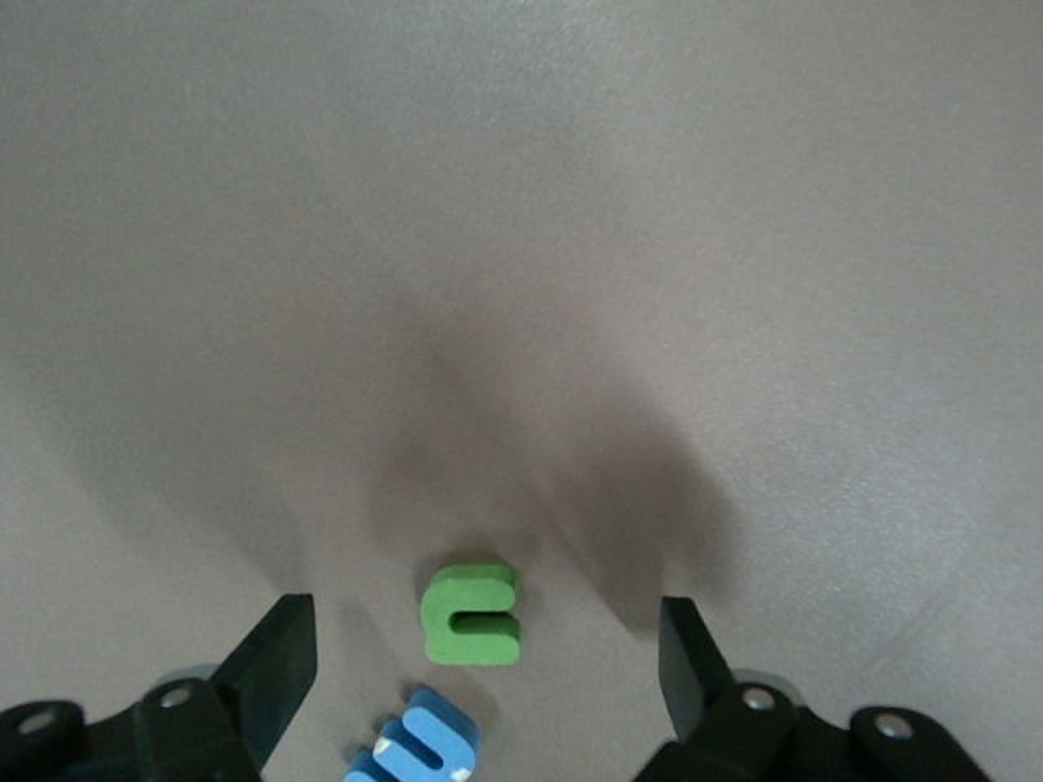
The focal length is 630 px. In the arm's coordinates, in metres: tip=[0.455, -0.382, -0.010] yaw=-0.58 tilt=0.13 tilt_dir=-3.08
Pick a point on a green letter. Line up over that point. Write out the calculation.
Green letter: at (473, 615)
Spot straight below the gripper: (487, 636)
Error right in the picture: about -0.002 m
Error up in the picture: about 0.009 m
Picture right, in the arm's axes = (cos(yaw), sin(yaw)) = (cos(-0.58), sin(-0.58)) = (0.836, -0.548)
Picture up, in the arm's axes = (-sin(yaw), cos(yaw)) = (0.548, 0.836)
Move = error right * picture right + error up * picture up = -0.002 * (0.836, -0.548) + 0.009 * (0.548, 0.836) = (0.003, 0.009) m
Goal = tip + move = (0.455, -0.382) + (0.003, 0.009) = (0.458, -0.373) m
Length of the move = sqrt(0.003^2 + 0.009^2) = 0.009 m
Lined up before moving (within 0.02 m)? 0.009 < 0.02, so yes
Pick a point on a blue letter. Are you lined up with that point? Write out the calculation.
Blue letter: at (416, 745)
Spot straight below the gripper: (487, 636)
Error right in the picture: about -0.019 m
Error up in the picture: about -0.029 m
Picture right, in the arm's axes = (cos(yaw), sin(yaw)) = (cos(-0.58), sin(-0.58)) = (0.836, -0.548)
Picture up, in the arm's axes = (-sin(yaw), cos(yaw)) = (0.548, 0.836)
Move = error right * picture right + error up * picture up = -0.019 * (0.836, -0.548) + (-0.029) * (0.548, 0.836) = (-0.032, -0.014) m
Goal = tip + move = (0.455, -0.382) + (-0.032, -0.014) = (0.423, -0.396) m
Length of the move = sqrt((-0.032)^2 + (-0.014)^2) = 0.035 m
Lined up (within 0.02 m)? 0.035 >= 0.02, so no
